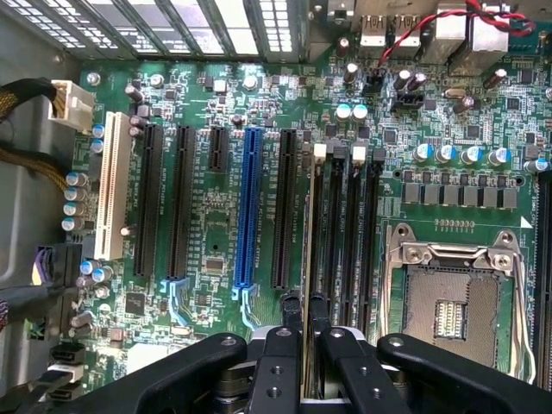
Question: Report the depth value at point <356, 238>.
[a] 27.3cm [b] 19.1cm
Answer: b

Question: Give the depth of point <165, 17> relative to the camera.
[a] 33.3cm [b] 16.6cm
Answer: b

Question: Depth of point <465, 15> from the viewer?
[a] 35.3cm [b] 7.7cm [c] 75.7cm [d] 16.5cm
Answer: d

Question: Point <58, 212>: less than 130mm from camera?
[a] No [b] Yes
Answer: a

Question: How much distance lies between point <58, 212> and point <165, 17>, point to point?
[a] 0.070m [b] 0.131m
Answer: b

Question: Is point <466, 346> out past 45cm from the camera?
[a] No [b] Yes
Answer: a

